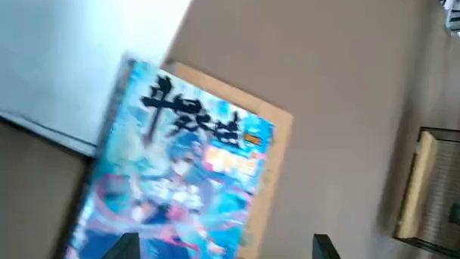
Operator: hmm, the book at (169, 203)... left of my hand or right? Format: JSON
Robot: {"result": "left"}
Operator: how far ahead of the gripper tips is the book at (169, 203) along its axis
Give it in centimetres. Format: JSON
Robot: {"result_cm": 8}
